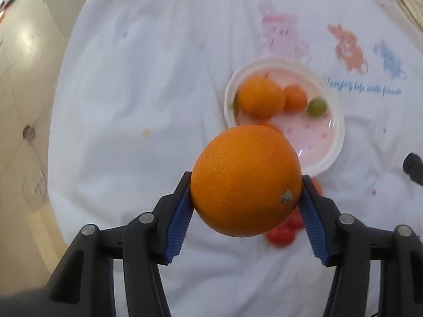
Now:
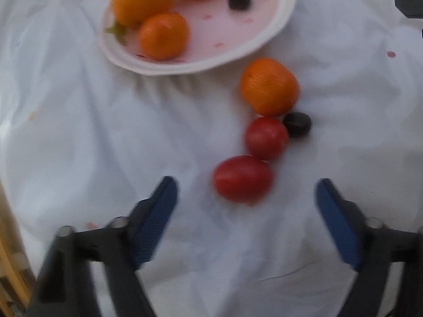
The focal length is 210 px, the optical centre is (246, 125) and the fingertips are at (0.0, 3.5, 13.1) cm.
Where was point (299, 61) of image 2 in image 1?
[325, 183]
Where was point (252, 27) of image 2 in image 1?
[311, 152]
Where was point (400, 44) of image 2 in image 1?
[382, 186]
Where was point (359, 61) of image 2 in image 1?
[355, 193]
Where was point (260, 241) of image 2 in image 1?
[278, 266]
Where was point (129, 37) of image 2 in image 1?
[240, 118]
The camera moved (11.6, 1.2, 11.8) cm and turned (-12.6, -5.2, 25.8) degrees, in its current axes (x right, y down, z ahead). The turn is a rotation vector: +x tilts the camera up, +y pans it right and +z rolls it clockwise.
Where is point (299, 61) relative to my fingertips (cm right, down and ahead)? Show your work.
In image 1: (325, 183)
Lens distortion: too large to triangulate
Depth ≈ 17.1 cm
Right of the camera ≈ 4.6 cm
Down from the camera ≈ -5.5 cm
Offset = (right, down, depth) − fingertips = (4.6, -5.5, 17.1) − (0.0, 3.5, 13.1) = (4.6, -9.0, 4.0) cm
Between the fingers? no
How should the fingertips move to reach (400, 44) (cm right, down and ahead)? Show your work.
In image 1: (382, 186)
Lens distortion: too large to triangulate
Depth ≈ 18.0 cm
Right of the camera ≈ 17.9 cm
Down from the camera ≈ -9.3 cm
Offset = (right, down, depth) − fingertips = (17.9, -9.3, 18.0) − (0.0, 3.5, 13.1) = (17.9, -12.8, 4.9) cm
Between the fingers? no
